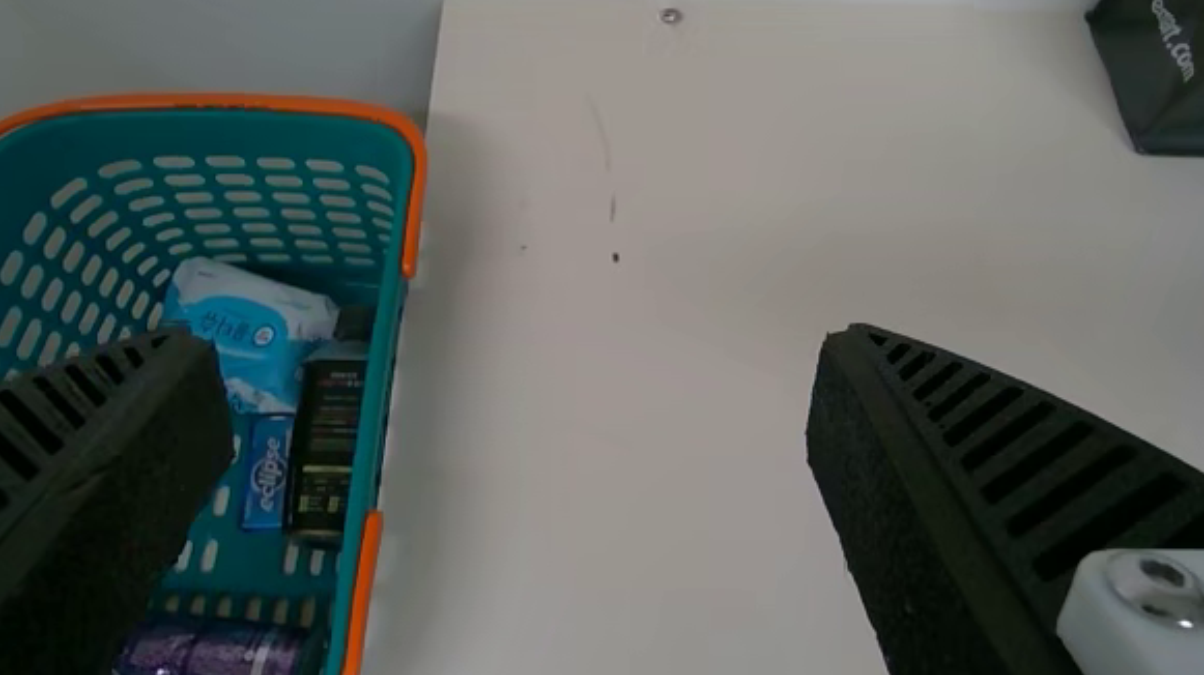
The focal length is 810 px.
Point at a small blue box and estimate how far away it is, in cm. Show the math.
Location: (270, 444)
Edges: (261, 529), (274, 418)
Size in the image = √((274 − 261)² + (529 − 418)²) = 112 px
Physical size ≈ 7.5 cm
Depth = focal length × physical size / size in the image = 810 × 7.5 / 112 = 54.2 cm
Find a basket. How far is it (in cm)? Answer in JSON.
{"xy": [67, 212], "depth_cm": 52.5}
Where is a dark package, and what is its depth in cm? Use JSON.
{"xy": [1167, 19], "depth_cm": 52.6}
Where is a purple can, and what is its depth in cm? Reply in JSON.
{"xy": [183, 667], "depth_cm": 46.5}
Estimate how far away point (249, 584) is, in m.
0.54
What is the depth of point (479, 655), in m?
0.40
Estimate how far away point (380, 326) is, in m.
0.41
